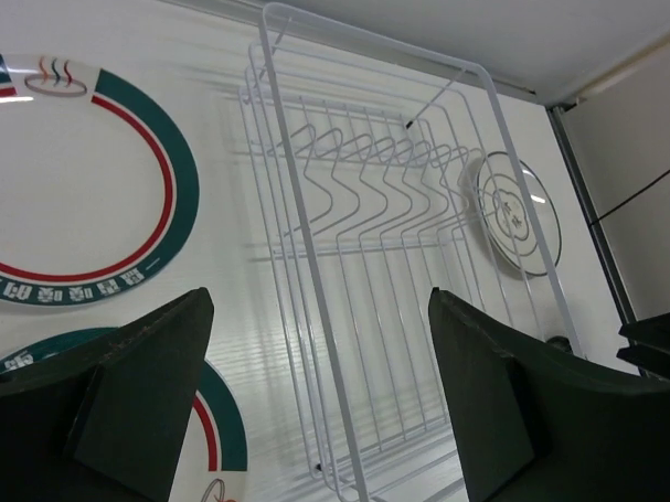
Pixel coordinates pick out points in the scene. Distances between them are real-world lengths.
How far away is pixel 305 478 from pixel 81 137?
13.12 inches

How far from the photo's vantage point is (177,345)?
11.6 cm

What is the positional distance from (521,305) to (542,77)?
1.827ft

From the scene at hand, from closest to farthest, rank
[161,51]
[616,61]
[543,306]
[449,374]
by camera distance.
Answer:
[449,374], [161,51], [543,306], [616,61]

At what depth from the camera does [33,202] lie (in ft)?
1.017

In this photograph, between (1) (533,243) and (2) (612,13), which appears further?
(2) (612,13)

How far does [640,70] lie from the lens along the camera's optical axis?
2.983 ft

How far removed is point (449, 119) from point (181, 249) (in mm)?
404

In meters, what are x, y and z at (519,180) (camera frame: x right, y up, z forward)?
(0.192, 0.074, 0.447)

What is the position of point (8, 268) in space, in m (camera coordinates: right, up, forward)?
(-0.218, -0.012, 0.287)

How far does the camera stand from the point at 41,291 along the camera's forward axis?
0.287 meters

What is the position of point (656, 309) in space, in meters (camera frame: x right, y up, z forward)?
(0.685, -0.125, 0.910)

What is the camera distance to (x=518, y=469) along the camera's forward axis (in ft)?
0.254

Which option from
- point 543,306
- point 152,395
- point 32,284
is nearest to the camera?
point 152,395

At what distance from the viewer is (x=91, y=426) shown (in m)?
0.077

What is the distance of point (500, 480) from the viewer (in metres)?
0.086

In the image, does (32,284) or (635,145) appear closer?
(32,284)

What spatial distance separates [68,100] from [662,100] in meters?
1.059

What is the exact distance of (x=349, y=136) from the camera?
0.516 m

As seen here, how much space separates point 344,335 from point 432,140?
0.322 m

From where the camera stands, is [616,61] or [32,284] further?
[616,61]

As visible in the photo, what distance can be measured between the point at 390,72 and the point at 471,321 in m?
0.558

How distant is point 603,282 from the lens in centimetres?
76.5
